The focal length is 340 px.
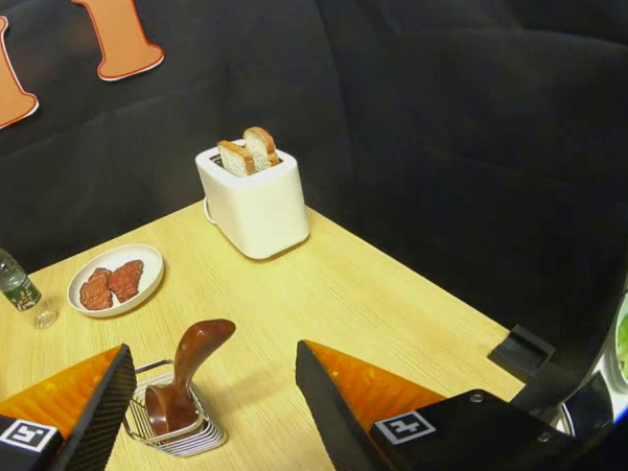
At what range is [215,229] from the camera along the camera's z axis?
0.65m

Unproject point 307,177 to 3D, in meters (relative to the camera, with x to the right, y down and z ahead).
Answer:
(-0.015, -0.195, 0.984)

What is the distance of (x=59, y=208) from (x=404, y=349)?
763 millimetres

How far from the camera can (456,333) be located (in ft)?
1.27

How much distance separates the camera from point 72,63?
1.534ft

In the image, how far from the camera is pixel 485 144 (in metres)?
0.66

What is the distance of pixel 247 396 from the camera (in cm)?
34.6

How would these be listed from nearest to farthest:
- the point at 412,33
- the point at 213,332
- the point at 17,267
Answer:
the point at 213,332
the point at 17,267
the point at 412,33

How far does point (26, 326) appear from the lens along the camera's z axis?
0.44m

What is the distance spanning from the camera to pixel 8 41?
344 millimetres

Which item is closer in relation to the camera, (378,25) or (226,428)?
(226,428)

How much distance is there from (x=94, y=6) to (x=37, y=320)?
0.75 meters

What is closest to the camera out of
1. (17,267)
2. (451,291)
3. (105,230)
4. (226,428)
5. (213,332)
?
(213,332)

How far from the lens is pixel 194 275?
541 millimetres

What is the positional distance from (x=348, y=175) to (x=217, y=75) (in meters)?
0.55

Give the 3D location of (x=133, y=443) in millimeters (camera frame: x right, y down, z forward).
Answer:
(-177, 288, 277)

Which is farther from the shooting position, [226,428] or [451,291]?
[451,291]

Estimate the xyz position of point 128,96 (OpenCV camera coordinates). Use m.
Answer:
(-0.390, -0.346, 0.584)

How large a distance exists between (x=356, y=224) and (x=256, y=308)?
71.5cm

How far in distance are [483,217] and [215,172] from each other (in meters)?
0.65

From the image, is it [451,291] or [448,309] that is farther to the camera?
[451,291]

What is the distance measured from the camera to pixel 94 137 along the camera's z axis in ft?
1.91

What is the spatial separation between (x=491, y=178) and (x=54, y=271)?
1038 mm
